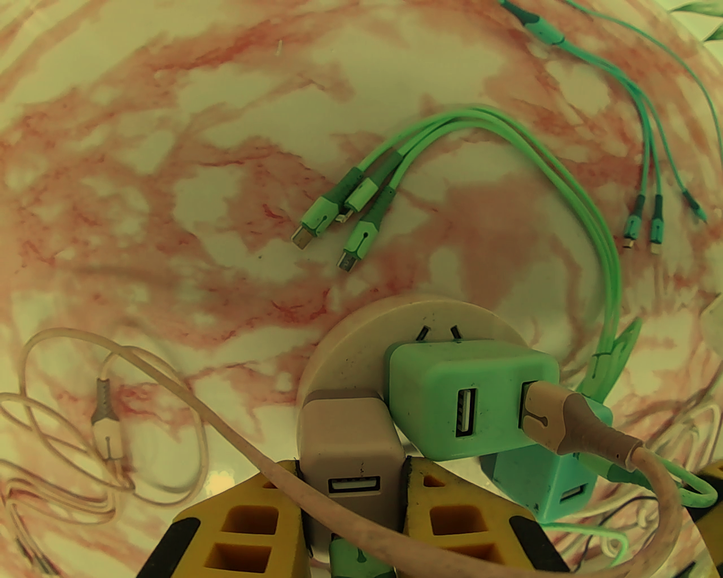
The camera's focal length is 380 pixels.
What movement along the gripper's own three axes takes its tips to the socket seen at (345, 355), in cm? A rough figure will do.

1 centimetre right; 1 centimetre up; 4 centimetres forward

